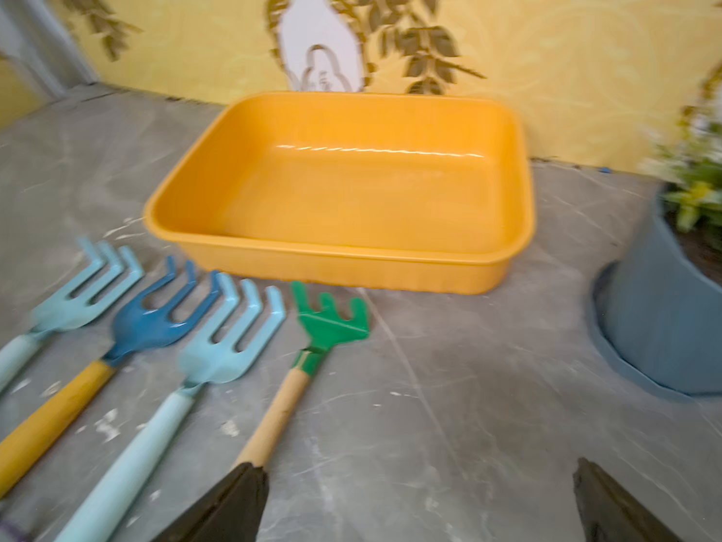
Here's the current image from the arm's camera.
Horizontal move in the image needed to bring the hand rake at 65,312 to the orange storage box at 340,188: right.
Toward the hand rake at 65,312, the orange storage box at 340,188 must move in the image in this vertical direction: down.
